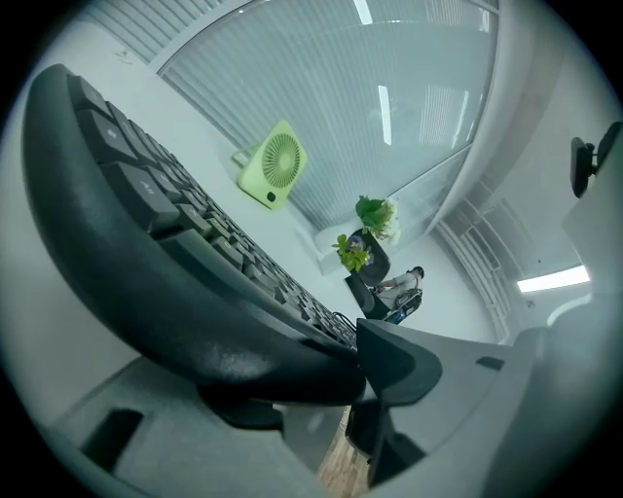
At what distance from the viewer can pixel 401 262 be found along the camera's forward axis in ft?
8.718

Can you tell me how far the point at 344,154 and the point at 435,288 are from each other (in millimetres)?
3023

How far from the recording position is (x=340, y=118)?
395mm

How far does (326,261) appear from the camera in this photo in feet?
1.396

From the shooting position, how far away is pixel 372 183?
754 mm

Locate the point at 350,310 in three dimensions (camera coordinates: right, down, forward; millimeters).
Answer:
(121, 209, 471)

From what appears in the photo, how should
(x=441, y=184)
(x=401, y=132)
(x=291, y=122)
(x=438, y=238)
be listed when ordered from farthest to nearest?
(x=438, y=238) > (x=441, y=184) > (x=401, y=132) > (x=291, y=122)

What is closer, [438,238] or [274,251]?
[274,251]

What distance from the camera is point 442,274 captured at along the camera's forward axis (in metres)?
2.302

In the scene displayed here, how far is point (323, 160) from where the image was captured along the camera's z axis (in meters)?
0.530

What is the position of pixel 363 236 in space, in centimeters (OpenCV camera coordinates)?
(21.9, -5.7, 64.6)

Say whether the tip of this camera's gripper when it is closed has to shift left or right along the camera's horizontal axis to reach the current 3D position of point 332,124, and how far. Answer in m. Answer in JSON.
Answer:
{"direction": "right", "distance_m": 0.050}

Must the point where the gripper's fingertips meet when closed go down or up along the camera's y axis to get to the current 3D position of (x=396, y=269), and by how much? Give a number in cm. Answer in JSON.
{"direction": "down", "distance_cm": 34.9}

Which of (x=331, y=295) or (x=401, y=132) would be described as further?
(x=401, y=132)

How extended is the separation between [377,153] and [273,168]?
56.2 cm

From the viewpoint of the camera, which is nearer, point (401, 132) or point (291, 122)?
point (291, 122)

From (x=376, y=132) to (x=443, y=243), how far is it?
9.959 ft

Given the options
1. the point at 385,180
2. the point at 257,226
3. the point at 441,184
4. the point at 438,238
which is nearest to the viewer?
the point at 257,226

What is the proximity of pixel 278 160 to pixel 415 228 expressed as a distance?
2.308m

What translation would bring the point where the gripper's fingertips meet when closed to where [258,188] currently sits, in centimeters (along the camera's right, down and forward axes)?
(-12.0, -17.5, 15.7)

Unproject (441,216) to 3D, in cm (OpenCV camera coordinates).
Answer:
(218.1, -57.4, 205.5)

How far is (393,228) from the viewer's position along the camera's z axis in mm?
490

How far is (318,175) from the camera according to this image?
23.01 inches

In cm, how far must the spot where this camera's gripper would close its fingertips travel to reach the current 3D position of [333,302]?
26.7

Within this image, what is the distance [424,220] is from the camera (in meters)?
1.868

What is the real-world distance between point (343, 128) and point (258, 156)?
388 mm

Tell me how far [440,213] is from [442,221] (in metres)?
0.524
